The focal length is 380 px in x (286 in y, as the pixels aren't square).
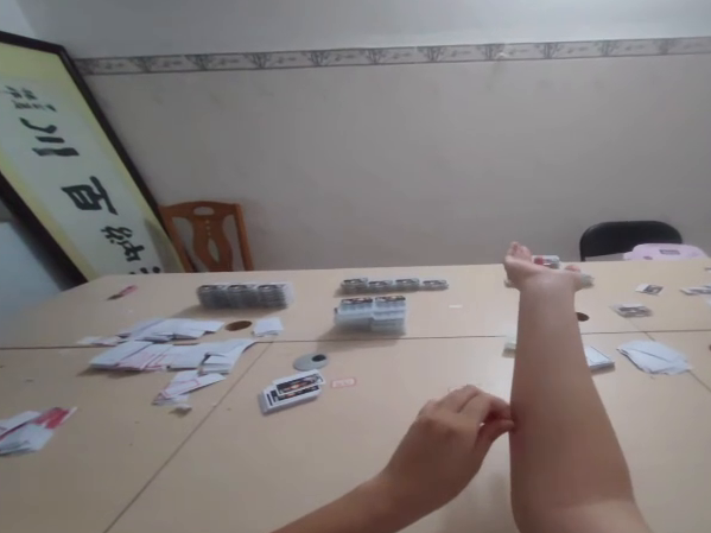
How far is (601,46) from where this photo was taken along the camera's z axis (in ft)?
5.305

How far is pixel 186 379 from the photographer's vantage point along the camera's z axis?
0.669 metres

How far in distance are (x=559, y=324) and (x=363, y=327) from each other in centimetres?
47.5

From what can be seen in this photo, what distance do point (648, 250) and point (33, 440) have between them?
6.374 feet

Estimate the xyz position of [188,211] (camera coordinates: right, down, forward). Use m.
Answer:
(-0.895, -0.377, 2.485)

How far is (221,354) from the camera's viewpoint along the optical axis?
0.732 metres

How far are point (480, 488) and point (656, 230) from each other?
67.80 inches

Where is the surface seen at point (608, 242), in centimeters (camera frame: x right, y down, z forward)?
(108.3, -14.7, 146.2)

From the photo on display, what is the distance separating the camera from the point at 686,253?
1.333 meters

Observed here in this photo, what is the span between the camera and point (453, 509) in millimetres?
307

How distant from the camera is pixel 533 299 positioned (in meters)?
0.327

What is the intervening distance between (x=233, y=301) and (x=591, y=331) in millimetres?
818

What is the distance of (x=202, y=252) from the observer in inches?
103.66

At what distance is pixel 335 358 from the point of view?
67.4 cm

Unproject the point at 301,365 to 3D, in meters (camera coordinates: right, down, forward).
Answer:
(-0.090, 0.231, 0.661)

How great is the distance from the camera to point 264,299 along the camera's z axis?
37.86 inches
